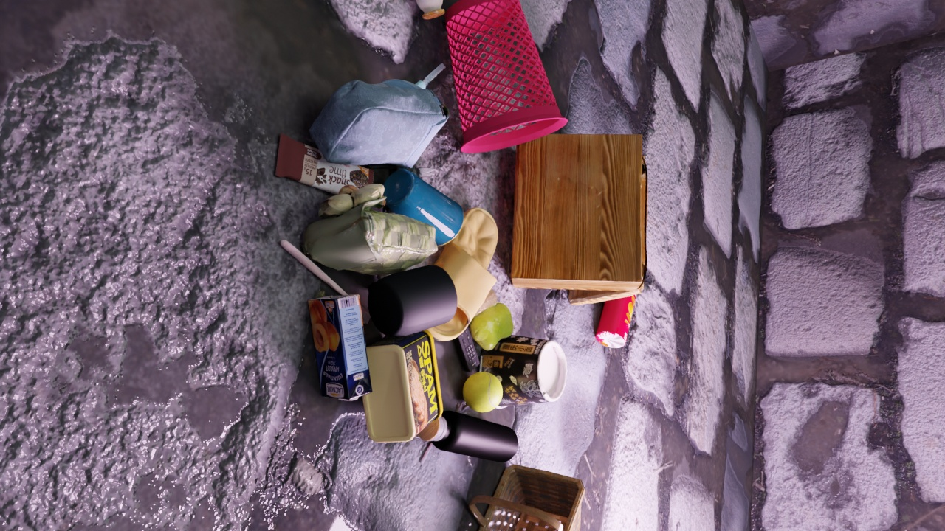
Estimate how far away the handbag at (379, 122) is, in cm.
92.1
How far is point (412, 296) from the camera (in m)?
0.886
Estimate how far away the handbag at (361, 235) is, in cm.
90.4
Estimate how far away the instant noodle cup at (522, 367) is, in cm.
118.1
